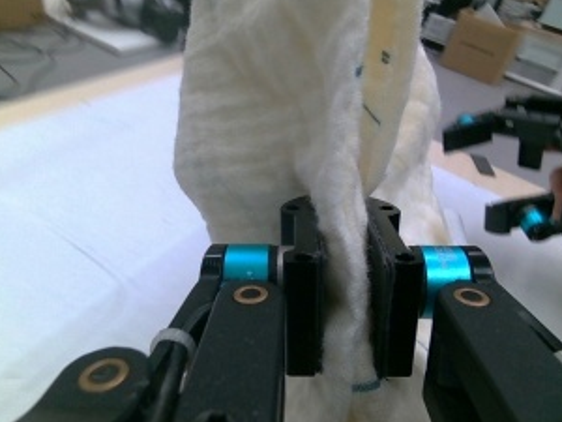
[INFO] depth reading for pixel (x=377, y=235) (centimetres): 8.9
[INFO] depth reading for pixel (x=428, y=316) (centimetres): 8.0
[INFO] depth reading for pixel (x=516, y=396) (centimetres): 4.9
